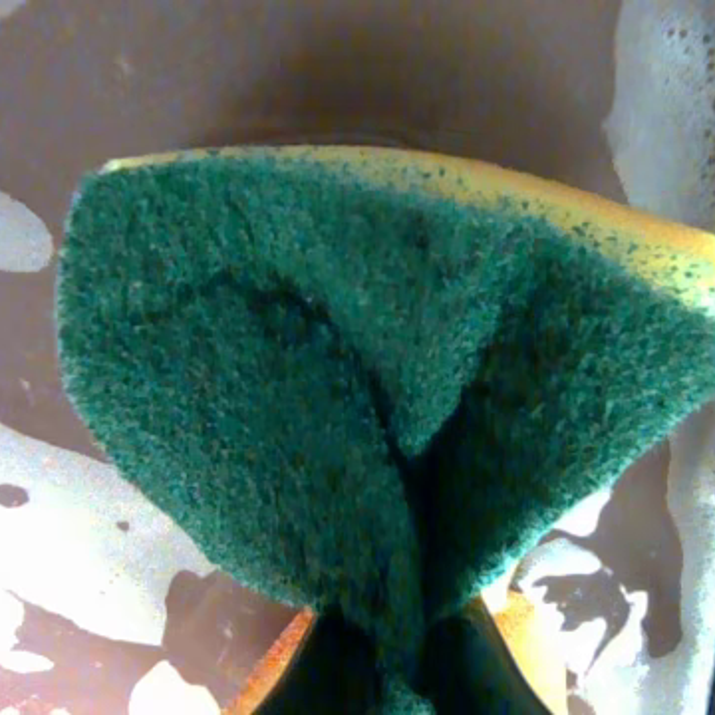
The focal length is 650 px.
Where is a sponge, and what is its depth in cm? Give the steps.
Pixel: (392, 338)
Edge pixels: (210, 149), (571, 505)
Apparent size = sqrt((571 - 210)^2 + (505 - 149)^2) = 507 px
Real size: about 5.7 cm
Distance = focal length * real size / apparent size = 650 * 5.7 / 507 = 7.3 cm
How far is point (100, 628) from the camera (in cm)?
11.0
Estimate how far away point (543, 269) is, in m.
0.07
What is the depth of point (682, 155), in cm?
9.2
